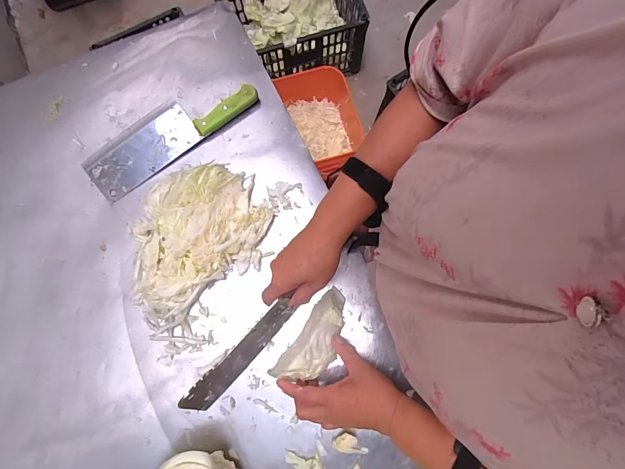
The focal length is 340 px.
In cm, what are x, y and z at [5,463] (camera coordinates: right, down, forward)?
(-41.2, 30.7, 46.2)

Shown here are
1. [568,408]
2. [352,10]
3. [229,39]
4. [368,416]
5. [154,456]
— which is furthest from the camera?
[352,10]

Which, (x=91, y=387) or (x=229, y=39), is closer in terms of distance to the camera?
(x=91, y=387)

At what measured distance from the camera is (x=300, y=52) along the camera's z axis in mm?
1222

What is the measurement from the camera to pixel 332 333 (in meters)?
0.465

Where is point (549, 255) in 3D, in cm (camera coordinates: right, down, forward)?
(11.9, 1.0, 17.3)

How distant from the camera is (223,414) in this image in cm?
48.6

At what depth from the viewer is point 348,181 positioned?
381 mm

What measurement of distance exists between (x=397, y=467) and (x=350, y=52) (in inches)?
50.95

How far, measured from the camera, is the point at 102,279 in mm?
512

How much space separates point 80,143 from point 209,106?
20.8 centimetres

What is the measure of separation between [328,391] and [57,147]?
0.548 metres

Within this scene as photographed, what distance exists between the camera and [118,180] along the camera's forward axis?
537 mm

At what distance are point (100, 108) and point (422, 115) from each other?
507 millimetres

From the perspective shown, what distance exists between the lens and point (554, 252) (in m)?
0.170

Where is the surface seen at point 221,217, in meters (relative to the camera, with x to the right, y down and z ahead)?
(-0.134, -0.025, 0.506)

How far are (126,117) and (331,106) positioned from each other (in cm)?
76.6

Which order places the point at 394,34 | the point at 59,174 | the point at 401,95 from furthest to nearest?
1. the point at 394,34
2. the point at 59,174
3. the point at 401,95

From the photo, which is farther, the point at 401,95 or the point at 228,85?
the point at 228,85

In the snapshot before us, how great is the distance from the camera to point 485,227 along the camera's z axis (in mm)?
204

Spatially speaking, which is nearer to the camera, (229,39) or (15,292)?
(15,292)

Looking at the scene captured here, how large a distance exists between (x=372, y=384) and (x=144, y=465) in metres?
0.341

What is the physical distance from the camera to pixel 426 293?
0.929 ft
